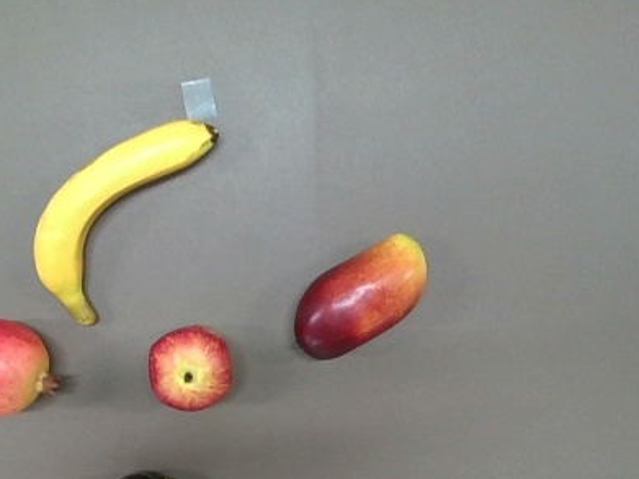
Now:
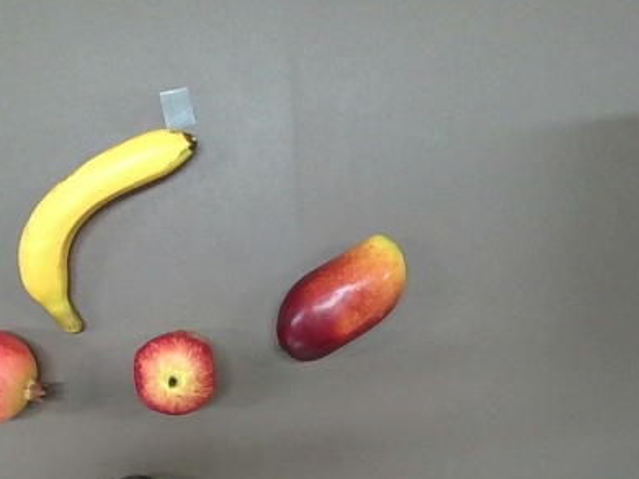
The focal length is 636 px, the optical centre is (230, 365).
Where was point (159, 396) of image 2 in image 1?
[174, 391]
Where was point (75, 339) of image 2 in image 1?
[89, 331]
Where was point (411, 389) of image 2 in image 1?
[426, 390]
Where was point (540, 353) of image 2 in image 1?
[557, 357]
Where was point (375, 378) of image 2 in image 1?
[391, 378]
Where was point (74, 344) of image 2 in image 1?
[87, 336]
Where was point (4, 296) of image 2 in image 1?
[17, 286]
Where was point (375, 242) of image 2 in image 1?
[396, 241]
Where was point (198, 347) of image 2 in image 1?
[215, 343]
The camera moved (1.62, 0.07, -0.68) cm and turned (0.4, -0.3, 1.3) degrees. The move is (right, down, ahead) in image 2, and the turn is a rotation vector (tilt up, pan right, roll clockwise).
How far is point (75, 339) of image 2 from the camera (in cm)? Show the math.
Same point in image 1: (89, 331)
Lens distortion: small
Without the rotation = (89, 331) rotated by (-0.4, 0.3, -1.3) degrees = (92, 339)
Disparity in x = 92 - 75 = 17 px
Pixels from centre = 92 - 230 = -138 px
Depth = (focal length · move right - pixels from centre · move ahead) / disparity = (636 · 1.62 - (-138) · (-0.68)) / 17 = (1030.32 - 93.84) / 17 = 936.48 / 17 = 55.1 cm
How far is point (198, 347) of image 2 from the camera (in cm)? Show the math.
Same point in image 1: (215, 343)
Lens distortion: small
Without the rotation = (215, 343) rotated by (-0.4, 0.3, -1.3) degrees = (218, 348)
Disparity in x = 218 - 198 = 20 px
Pixels from centre = 218 - 230 = -12 px
Depth = (focal length · move right - pixels from centre · move ahead) / disparity = (636 · 1.62 - (-12) · (-0.68)) / 20 = (1030.32 - 8.16) / 20 = 1022.16 / 20 = 51.1 cm
